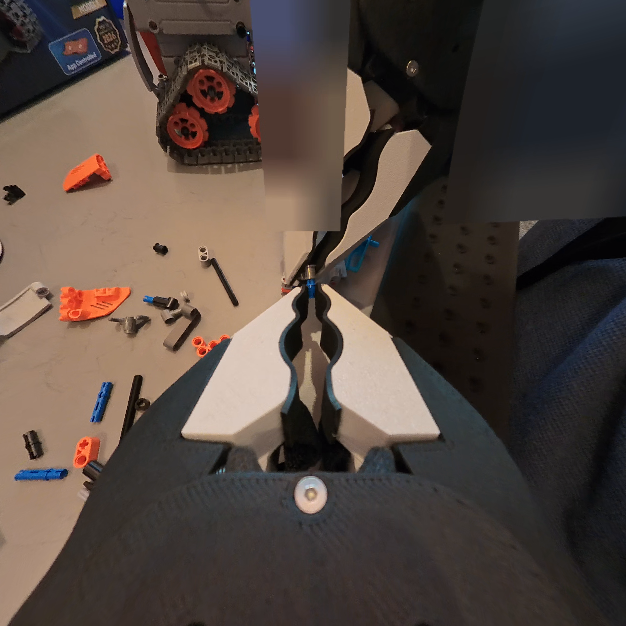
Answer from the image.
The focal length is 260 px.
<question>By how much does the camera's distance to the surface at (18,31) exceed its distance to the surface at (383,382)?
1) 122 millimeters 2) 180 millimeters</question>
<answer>2)</answer>
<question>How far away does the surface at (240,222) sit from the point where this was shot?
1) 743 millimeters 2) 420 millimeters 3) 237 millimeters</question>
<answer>3)</answer>
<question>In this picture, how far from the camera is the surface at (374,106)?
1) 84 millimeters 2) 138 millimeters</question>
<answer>2)</answer>
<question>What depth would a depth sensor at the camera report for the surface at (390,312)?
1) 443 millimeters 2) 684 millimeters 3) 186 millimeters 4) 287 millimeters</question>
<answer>3)</answer>
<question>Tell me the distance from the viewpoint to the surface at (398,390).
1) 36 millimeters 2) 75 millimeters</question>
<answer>2)</answer>
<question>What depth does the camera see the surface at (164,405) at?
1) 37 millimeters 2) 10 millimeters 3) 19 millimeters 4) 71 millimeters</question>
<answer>4)</answer>
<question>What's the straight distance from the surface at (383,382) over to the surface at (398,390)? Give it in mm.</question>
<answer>5 millimeters</answer>
